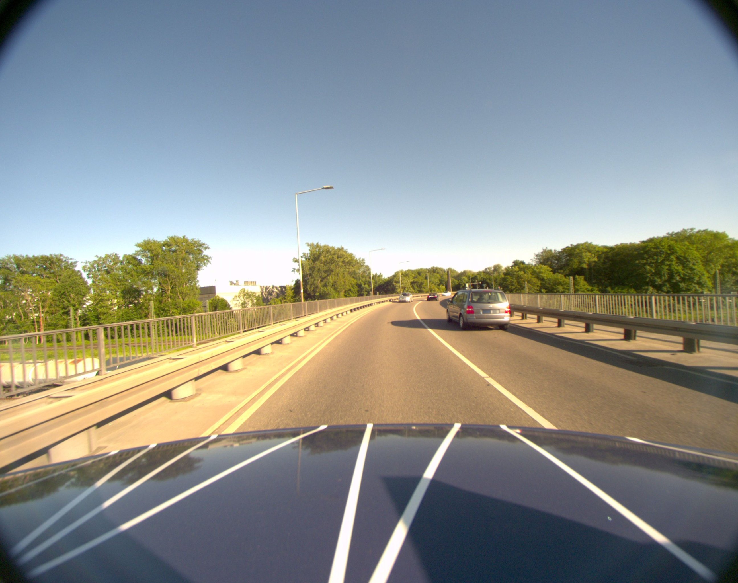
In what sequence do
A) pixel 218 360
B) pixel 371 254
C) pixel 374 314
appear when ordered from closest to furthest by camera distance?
pixel 218 360 → pixel 374 314 → pixel 371 254

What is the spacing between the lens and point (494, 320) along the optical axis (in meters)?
8.25

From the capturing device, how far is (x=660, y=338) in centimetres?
566

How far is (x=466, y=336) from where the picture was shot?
9.43 m

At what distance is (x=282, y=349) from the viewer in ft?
24.7

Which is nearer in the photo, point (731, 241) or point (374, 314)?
point (374, 314)

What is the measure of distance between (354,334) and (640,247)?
346 ft

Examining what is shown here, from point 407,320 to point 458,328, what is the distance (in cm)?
388

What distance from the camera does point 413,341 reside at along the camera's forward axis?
28.5ft

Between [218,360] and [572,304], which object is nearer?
[218,360]

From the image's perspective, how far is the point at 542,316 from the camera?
997 cm

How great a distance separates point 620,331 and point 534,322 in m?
5.03

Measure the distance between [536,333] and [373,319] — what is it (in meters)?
8.84

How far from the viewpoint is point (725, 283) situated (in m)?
75.2

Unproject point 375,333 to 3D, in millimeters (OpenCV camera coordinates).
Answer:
(187, 1583, 10418)

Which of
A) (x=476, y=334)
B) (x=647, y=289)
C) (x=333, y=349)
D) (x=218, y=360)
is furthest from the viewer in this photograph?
(x=647, y=289)

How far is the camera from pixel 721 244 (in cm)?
7501

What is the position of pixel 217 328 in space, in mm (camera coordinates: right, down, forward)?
(-5143, 1139, 8726)

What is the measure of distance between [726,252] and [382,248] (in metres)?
107

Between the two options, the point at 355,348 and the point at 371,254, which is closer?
the point at 355,348

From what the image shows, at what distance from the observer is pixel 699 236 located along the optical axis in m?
76.4

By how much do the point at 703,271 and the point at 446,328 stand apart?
107 m

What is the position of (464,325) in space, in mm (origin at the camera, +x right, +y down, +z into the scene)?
(3565, 1190, 9808)
